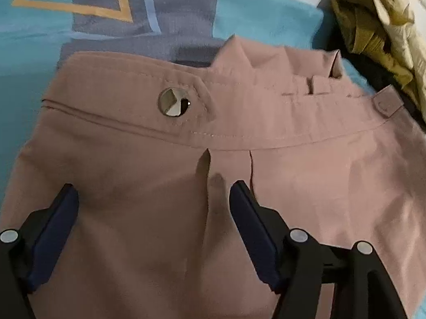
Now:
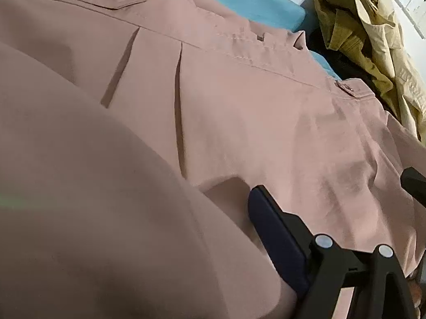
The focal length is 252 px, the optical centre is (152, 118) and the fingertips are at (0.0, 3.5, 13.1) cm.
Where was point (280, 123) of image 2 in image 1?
[337, 188]
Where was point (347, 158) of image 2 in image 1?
[390, 195]
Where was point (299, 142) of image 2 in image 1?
[354, 196]
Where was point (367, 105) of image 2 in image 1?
[398, 124]
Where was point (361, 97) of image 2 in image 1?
[392, 114]
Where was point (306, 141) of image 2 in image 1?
[359, 193]
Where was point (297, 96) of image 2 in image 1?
[348, 149]
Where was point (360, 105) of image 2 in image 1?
[393, 125]
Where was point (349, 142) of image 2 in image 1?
[388, 177]
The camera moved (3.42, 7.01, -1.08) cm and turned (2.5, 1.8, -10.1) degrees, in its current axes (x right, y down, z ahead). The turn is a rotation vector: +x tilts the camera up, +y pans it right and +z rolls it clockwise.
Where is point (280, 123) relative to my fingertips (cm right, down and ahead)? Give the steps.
In image 1: (337, 188)
Lens distortion: too large to triangulate
Depth ≈ 15.0 cm
Right of the camera ≈ 8.4 cm
Down from the camera ≈ 0.3 cm
From the fingertips = (right, down, depth) - fingertips = (8.4, 0.3, 15.0) - (0.0, 3.5, 13.1) = (8.4, -3.2, 1.9) cm
Between the fingers? no
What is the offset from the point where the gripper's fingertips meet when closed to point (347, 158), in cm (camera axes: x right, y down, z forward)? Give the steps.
In image 1: (390, 195)
Lens distortion: too large to triangulate
Depth ≈ 14.8 cm
Right of the camera ≈ 14.9 cm
Down from the camera ≈ 3.0 cm
From the fingertips = (right, down, depth) - fingertips = (14.9, 3.0, 14.8) - (0.0, 3.5, 13.1) = (14.9, -0.5, 1.7) cm
Between the fingers? no
